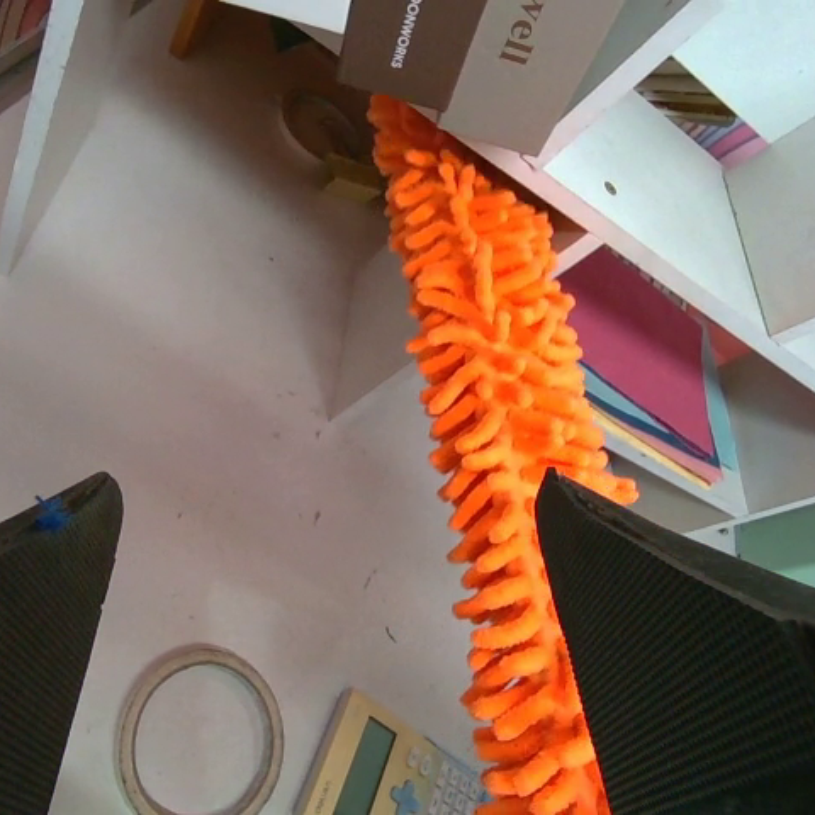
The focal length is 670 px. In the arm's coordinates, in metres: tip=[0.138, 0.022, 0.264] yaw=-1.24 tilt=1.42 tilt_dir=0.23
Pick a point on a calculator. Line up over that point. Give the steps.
Calculator: at (374, 768)
Spot straight below the gripper: (65, 650)
Error right in the image ≈ 0.181 m
Error up in the image ≈ -0.053 m
Image right, in the arm's axes = (cos(yaw), sin(yaw)) = (cos(-1.24), sin(-1.24)) = (0.325, -0.946)
Image up, in the arm's axes = (-sin(yaw), cos(yaw)) = (0.946, 0.325)
Move = error right · image right + error up · image up = 0.181 · (0.325, -0.946) + (-0.053) · (0.946, 0.325) = (0.009, -0.188) m
Goal = tip + move = (0.138, 0.022) + (0.009, -0.188) = (0.147, -0.166) m
Length of the move = √(0.009² + (-0.188)²) = 0.188 m
Lined up before the move (within 0.02 m)? 0.188 ≥ 0.02, so no
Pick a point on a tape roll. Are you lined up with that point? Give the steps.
Tape roll: at (204, 654)
Spot straight below the gripper: (65, 650)
Error right in the image ≈ 0.073 m
Error up in the image ≈ 0.003 m
Image right, in the arm's axes = (cos(yaw), sin(yaw)) = (cos(-1.24), sin(-1.24)) = (0.325, -0.946)
Image up, in the arm's axes = (-sin(yaw), cos(yaw)) = (0.946, 0.325)
Move = error right · image right + error up · image up = 0.073 · (0.325, -0.946) + 0.003 · (0.946, 0.325) = (0.027, -0.068) m
Goal = tip + move = (0.138, 0.022) + (0.027, -0.068) = (0.165, -0.046) m
Length of the move = √(0.027² + (-0.068)²) = 0.073 m
Lined up (within 0.02 m)? 0.073 ≥ 0.02, so no
